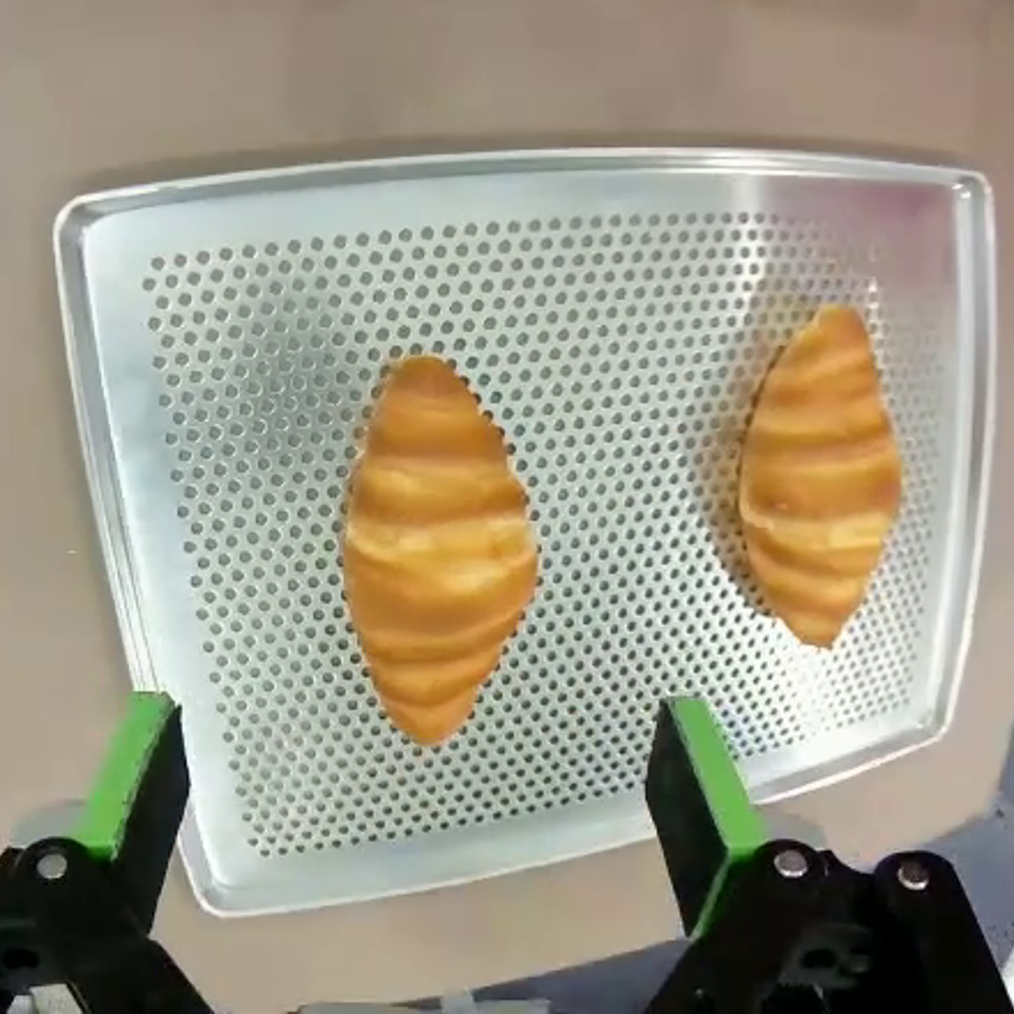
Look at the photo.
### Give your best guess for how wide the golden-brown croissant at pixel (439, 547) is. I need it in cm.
~6.8 centimeters

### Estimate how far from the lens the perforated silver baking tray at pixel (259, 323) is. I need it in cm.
~29.1 centimeters

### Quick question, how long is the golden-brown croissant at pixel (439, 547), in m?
~0.146 meters

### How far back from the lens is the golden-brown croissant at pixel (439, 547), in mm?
~274 millimeters

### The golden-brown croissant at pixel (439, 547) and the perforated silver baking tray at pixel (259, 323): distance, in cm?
~10.2 centimeters

